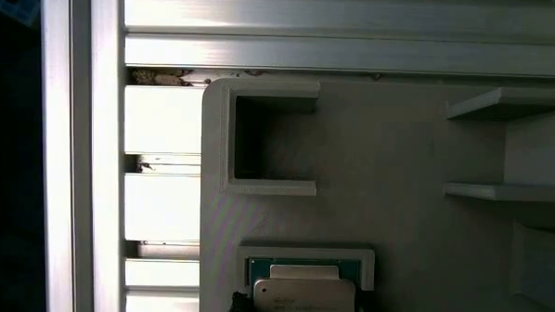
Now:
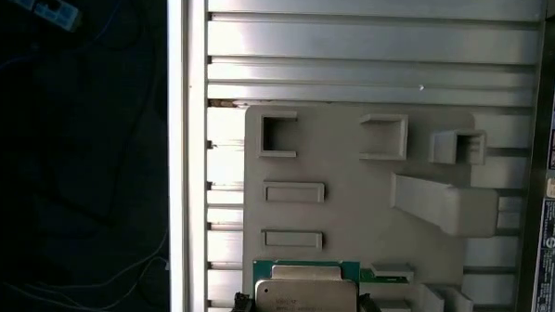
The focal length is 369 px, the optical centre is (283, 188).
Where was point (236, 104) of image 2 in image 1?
[188, 81]
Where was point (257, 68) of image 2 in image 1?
[230, 4]
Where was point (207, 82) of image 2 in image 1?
[124, 32]
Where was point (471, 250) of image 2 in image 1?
out of view
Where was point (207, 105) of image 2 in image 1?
[126, 81]
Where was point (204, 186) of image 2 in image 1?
[120, 249]
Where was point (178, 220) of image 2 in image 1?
out of view
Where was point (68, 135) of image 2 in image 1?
[27, 149]
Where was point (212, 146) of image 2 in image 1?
[141, 166]
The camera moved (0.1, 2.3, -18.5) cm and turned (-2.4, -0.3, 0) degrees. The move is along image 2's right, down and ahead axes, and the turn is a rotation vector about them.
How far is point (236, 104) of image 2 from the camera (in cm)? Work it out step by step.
In image 1: (188, 81)
Lens distortion: small
With the camera's turn undone = (188, 81) rotated by (2.4, 0.3, 0) degrees = (189, 64)
Shift in x = 189 - 236 = -47 px
Pixels from centre = 189 - 283 = -94 px
Depth = (focal length · move right - pixels from centre · move ahead) / shift = (369 · 0.1 - (-94) · (-18.5)) / (-47) = (36.9 - 1739) / (-47) = -1702.1 / (-47) = 36.2 cm
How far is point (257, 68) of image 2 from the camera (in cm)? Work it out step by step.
In image 1: (230, 4)
Lens distortion: small
With the camera's turn undone = (230, 4) rotated by (2.4, 0.3, 0) degrees = (231, -16)
Shift in y = -16 - 68 = -84 px
Pixels from centre = -16 - 188 = -204 px
Depth = (focal length · move down - pixels from centre · move ahead) / shift = (369 · 2.3 - (-204) · (-18.5)) / (-84) = (848.7 - 3774) / (-84) = -2925.3 / (-84) = 34.8 cm
